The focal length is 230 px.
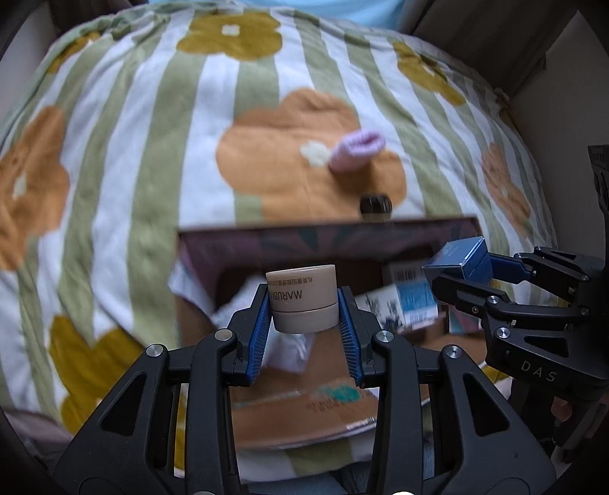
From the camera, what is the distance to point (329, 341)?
264 millimetres

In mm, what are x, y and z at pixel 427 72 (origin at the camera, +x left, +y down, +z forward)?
(-369, -531, 481)

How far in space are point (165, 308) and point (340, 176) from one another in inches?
11.54

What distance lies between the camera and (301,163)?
1.078 feet

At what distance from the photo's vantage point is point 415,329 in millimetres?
281

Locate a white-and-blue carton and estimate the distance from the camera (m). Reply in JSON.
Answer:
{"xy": [403, 304], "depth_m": 0.275}

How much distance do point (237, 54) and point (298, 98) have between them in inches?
7.05

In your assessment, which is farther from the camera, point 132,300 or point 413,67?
point 413,67

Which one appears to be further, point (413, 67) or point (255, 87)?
point (413, 67)

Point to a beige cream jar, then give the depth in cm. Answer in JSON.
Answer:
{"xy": [303, 298], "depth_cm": 11.0}

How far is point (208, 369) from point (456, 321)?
0.346 meters

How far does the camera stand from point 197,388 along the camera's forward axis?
0.060 m

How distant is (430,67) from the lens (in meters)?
0.497

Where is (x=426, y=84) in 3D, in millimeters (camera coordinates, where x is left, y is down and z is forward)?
(-332, -451, 460)

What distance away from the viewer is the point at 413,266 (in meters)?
0.298

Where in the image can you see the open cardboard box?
(385, 225)

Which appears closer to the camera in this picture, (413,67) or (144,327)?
(144,327)

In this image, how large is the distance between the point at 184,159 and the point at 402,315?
0.362m

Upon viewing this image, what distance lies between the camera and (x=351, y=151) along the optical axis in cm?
29.1

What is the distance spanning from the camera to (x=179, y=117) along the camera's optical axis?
0.296 metres
